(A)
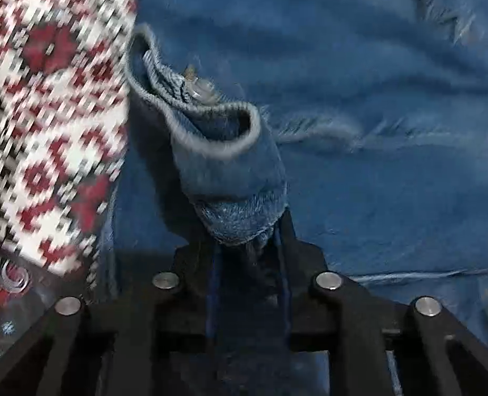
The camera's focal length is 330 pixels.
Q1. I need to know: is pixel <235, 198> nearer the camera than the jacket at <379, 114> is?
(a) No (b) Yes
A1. b

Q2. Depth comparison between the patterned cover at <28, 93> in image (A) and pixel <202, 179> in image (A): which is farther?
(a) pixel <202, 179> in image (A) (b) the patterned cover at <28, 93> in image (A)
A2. b

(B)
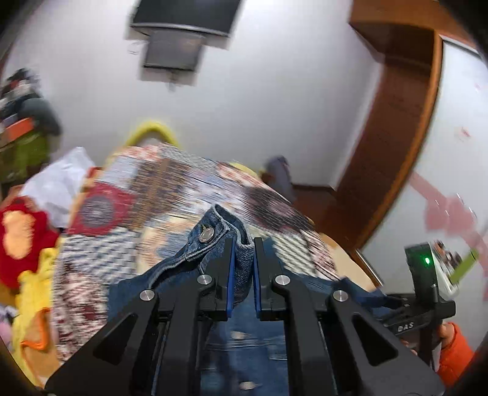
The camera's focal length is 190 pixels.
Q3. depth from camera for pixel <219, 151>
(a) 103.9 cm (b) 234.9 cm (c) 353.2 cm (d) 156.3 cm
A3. d

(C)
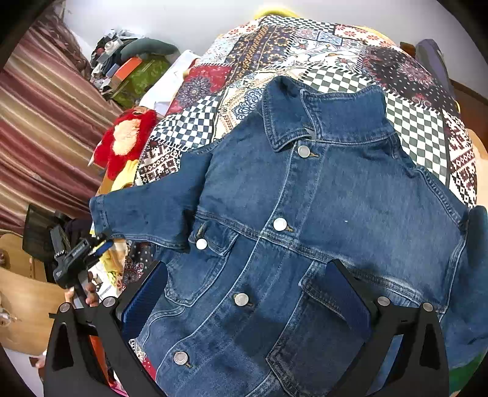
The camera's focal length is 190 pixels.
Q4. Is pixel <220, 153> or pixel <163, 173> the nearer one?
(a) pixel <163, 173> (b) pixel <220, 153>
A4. b

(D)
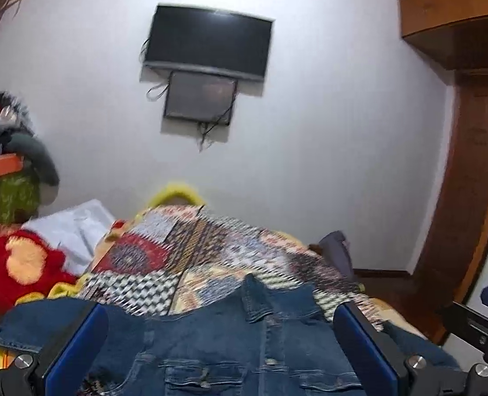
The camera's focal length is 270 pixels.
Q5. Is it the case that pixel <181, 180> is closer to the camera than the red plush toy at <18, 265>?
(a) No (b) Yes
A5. a

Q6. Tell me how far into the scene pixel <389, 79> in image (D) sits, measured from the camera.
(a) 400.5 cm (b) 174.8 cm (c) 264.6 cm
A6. b

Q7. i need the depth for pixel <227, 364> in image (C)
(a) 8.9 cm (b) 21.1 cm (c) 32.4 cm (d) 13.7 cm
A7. d

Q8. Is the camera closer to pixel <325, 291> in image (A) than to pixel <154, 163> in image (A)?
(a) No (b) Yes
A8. b

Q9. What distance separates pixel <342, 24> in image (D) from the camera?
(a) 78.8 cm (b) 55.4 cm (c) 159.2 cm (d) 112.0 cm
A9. c

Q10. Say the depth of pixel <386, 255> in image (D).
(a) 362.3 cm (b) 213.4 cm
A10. b

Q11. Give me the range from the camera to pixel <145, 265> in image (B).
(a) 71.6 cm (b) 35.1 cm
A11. b

